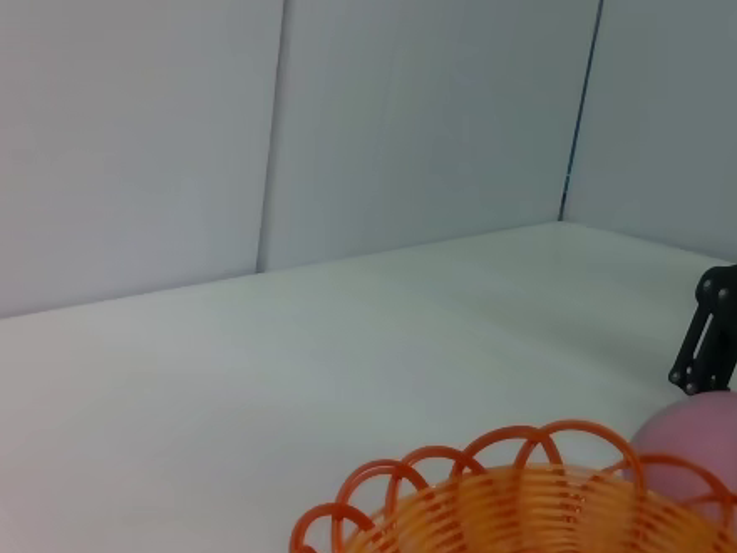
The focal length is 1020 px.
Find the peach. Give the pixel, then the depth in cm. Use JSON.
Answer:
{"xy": [694, 446], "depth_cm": 38.5}

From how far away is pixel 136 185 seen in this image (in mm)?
579

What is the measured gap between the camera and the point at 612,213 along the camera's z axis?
0.94 meters

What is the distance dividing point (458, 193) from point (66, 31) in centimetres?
37.8

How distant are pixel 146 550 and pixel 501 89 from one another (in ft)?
1.86

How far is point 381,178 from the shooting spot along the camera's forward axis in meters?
0.74

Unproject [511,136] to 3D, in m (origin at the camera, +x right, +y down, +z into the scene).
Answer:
(0.121, -0.119, 0.857)

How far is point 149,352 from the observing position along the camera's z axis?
52.0 centimetres

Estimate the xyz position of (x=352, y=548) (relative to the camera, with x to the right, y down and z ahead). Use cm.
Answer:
(-0.5, 8.0, 30.2)

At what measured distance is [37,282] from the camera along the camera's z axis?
0.55 metres

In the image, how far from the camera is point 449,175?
0.80 metres

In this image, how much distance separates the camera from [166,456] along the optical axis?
1.360ft

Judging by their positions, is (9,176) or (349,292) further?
(349,292)

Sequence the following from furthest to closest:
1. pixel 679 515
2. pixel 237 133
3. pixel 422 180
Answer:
pixel 422 180 > pixel 237 133 > pixel 679 515

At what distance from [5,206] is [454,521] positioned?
304 mm

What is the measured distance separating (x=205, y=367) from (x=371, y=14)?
0.29 meters

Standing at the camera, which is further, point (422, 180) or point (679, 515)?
point (422, 180)

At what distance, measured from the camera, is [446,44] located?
753 millimetres
